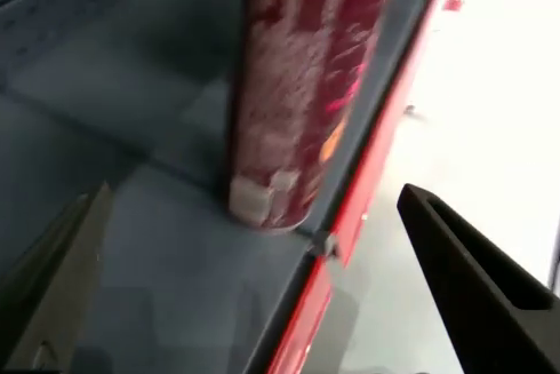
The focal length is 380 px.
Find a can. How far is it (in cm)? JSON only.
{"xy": [310, 39], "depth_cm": 14.3}
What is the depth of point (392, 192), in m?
1.47
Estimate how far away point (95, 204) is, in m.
0.11
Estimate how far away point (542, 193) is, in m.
1.53
